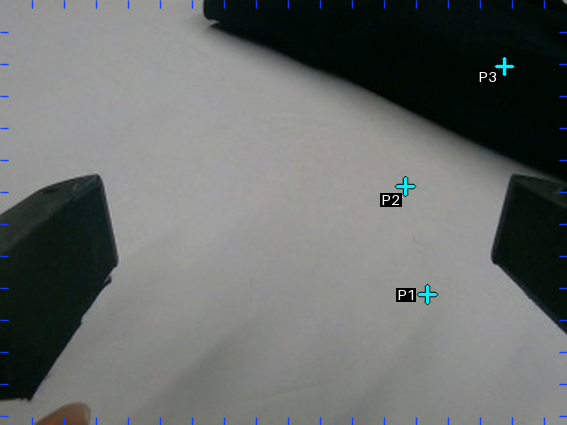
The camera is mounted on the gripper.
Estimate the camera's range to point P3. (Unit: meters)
Measured from the camera, point P3 is 0.193 meters away.
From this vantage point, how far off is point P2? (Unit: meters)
Measured from the camera, point P2 is 0.181 meters away.
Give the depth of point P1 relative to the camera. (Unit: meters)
From the viewpoint of this photo, point P1 is 0.141 meters away.
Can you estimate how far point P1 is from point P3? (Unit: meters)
Measured in 3D, the distance from point P3 to point P1 is 0.131 meters.
